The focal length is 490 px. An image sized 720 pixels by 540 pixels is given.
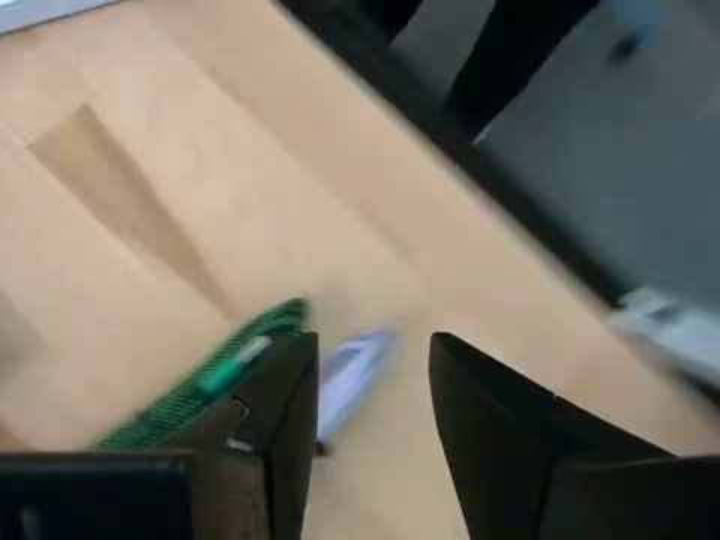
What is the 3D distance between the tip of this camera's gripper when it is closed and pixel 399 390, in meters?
0.105

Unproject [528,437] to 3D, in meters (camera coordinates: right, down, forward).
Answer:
(0.022, 0.021, 0.063)

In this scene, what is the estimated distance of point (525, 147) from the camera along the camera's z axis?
0.243 metres

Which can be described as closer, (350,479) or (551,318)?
(350,479)

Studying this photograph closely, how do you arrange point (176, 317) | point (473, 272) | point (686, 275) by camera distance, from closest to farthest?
point (176, 317) → point (473, 272) → point (686, 275)

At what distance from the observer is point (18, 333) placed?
0.186 meters

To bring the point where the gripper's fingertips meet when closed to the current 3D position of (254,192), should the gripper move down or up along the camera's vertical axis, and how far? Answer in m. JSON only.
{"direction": "up", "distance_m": 0.054}

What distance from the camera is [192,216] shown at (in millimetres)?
207

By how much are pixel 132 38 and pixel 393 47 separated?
0.404ft

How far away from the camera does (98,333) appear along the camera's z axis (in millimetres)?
191

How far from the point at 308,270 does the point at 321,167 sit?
49 millimetres

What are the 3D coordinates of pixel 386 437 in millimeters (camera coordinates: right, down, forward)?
(11, 70, 204)

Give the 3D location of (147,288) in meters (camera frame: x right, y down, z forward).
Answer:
(-0.089, 0.008, 0.198)

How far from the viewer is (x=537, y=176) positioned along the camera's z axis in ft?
0.794

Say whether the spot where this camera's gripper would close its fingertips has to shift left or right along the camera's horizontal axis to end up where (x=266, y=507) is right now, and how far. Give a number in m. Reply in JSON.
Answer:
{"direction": "left", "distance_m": 0.017}

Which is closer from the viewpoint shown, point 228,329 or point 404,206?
point 228,329

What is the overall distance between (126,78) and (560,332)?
0.229m

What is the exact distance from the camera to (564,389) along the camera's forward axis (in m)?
0.223

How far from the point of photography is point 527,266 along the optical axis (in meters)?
0.231

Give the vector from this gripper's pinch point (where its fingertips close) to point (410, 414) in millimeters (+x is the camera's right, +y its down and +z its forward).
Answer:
(16, 42, 98)

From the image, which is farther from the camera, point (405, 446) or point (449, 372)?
point (405, 446)

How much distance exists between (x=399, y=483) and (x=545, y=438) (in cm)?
15.5

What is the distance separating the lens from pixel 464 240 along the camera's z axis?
0.228m

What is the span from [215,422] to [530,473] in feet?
0.137

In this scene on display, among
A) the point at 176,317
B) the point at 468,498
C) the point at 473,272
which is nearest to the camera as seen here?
the point at 468,498

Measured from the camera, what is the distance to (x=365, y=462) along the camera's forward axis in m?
0.201

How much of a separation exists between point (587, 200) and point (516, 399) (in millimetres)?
201
